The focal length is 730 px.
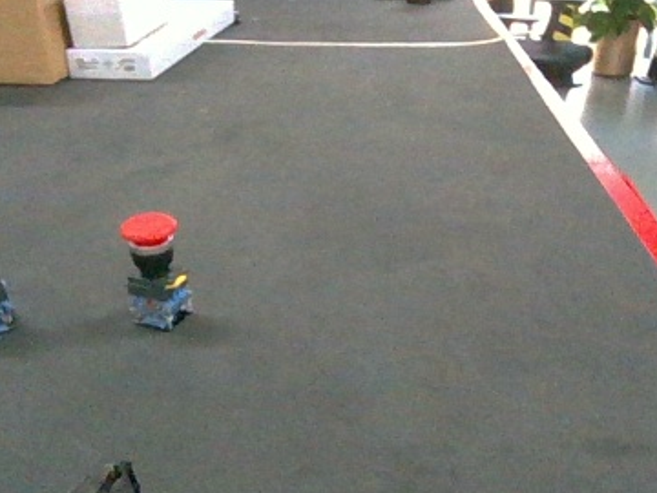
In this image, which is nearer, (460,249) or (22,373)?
(22,373)

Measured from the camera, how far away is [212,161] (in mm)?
889

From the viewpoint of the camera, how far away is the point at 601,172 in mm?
848

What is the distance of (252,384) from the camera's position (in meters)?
0.480

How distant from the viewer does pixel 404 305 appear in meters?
0.573

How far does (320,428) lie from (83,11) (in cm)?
97.0

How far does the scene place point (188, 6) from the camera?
158.2 centimetres

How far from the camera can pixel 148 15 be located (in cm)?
132.3

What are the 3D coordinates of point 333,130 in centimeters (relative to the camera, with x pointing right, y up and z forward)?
(0.7, 15.1, 98.8)

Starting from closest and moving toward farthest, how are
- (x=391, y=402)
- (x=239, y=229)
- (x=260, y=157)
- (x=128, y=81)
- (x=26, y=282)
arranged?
(x=391, y=402), (x=26, y=282), (x=239, y=229), (x=260, y=157), (x=128, y=81)

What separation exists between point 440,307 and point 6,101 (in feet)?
2.705

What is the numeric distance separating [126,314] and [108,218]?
0.664ft

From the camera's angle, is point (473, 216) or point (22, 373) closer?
point (22, 373)

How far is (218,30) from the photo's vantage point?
1575 mm

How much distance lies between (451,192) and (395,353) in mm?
326

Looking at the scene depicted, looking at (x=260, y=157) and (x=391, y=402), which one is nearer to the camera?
(x=391, y=402)

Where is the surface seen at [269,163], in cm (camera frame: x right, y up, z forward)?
(-6.9, 9.6, 88.2)

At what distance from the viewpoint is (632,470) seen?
1.320 feet

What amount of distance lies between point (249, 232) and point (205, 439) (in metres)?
0.299

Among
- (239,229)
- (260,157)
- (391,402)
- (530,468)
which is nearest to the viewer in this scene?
(530,468)

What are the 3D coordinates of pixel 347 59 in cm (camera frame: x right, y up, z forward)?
(3.6, 33.4, 135.9)

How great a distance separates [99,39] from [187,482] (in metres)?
0.979

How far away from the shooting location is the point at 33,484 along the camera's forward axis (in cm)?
40.0
